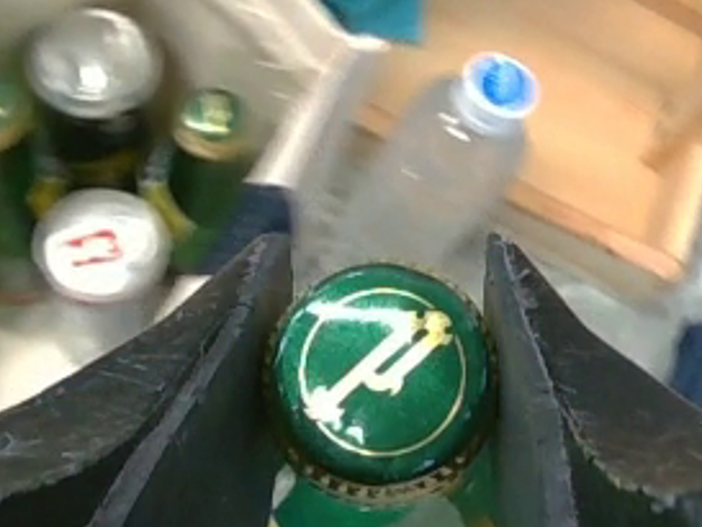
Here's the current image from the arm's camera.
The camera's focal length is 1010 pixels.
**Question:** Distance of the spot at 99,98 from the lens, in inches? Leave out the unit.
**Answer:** 17.8

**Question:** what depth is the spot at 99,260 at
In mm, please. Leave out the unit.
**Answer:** 447

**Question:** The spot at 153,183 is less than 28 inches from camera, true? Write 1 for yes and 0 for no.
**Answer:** 1

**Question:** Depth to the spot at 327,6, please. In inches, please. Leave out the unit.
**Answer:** 25.0

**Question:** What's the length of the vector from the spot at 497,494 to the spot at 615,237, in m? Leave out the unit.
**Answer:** 0.487

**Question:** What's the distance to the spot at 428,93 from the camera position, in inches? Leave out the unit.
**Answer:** 18.6

